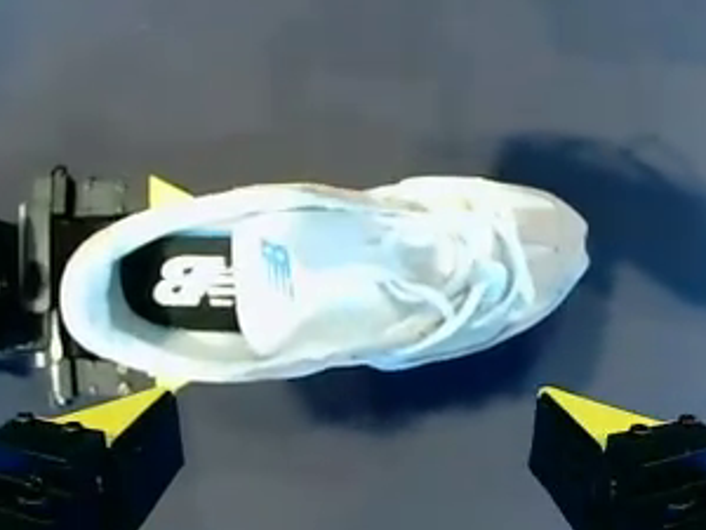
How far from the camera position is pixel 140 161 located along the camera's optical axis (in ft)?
0.975

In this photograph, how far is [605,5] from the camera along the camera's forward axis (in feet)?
1.052

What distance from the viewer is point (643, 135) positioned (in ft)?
1.074

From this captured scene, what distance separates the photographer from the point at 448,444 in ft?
1.056

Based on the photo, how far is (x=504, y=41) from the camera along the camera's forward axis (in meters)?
0.315

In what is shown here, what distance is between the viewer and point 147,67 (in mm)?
295

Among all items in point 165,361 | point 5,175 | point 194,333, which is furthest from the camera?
point 5,175

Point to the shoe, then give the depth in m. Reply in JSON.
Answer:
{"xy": [325, 281], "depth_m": 0.217}

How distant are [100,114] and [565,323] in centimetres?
35.4

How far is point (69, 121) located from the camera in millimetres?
291

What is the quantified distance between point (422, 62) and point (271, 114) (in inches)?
4.20

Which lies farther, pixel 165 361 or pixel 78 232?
pixel 78 232

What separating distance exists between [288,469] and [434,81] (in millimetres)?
278

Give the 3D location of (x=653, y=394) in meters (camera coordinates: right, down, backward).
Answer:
(0.239, 0.110, -0.337)

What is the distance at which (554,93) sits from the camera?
31.9 cm

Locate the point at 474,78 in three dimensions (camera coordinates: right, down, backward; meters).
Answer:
(0.083, -0.126, -0.314)

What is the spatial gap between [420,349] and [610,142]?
0.225 metres

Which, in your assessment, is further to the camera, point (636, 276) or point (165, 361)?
point (636, 276)
